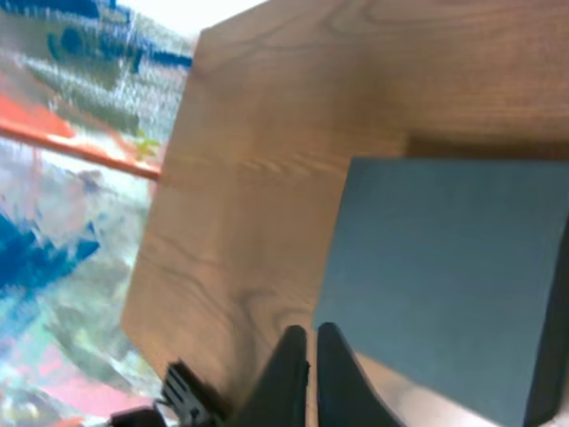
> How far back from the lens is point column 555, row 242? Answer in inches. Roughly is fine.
9 in
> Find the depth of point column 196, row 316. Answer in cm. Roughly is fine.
73 cm
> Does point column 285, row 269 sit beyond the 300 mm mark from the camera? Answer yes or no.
yes
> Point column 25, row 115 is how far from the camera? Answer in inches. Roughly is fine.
34 in
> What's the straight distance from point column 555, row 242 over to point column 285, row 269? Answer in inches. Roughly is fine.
15 in
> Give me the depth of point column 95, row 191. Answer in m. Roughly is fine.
0.97 m
